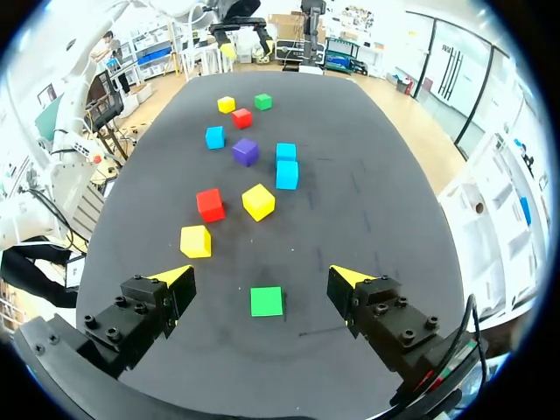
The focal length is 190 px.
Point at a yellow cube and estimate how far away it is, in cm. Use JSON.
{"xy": [259, 203], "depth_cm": 22.5}
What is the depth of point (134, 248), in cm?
21.7
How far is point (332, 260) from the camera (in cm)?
21.5
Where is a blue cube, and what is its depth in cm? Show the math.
Pixel: (286, 170)
Endpoints: (287, 161), (287, 189)
Apparent size = 189 - 161 = 28 px
Physical size ≈ 4.1 cm
Distance = focal length · physical size / apparent size = 190 · 4.1 / 28 = 27.8 cm
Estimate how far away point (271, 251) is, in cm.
22.3
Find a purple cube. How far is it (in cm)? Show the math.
Pixel: (246, 150)
Endpoints: (237, 161), (256, 142)
Apparent size = √((256 - 237)² + (161 - 142)²) = 27 px
Physical size ≈ 4.3 cm
Distance = focal length · physical size / apparent size = 190 · 4.3 / 27 = 30.3 cm
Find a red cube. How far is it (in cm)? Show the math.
Pixel: (208, 200)
Endpoints: (206, 190), (213, 220)
Apparent size = √((213 - 206)² + (220 - 190)²) = 31 px
Physical size ≈ 4.0 cm
Distance = focal length · physical size / apparent size = 190 · 4.0 / 31 = 24.5 cm
